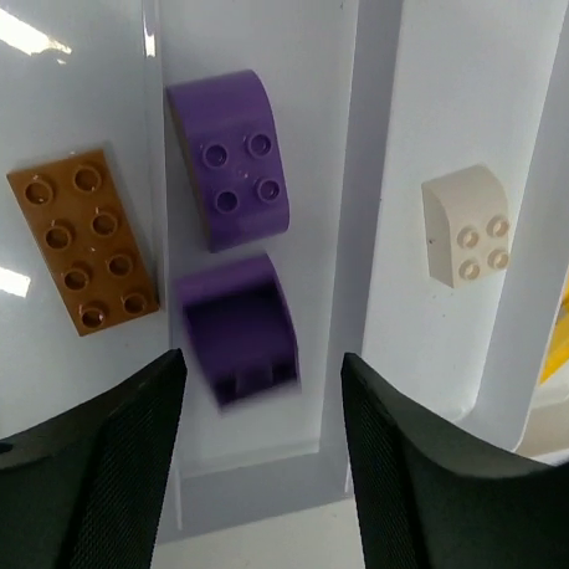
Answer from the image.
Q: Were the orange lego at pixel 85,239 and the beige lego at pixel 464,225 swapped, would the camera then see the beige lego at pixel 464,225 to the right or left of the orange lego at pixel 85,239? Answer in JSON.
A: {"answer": "left"}
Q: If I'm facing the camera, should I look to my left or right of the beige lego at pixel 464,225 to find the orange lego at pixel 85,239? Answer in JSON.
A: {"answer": "right"}
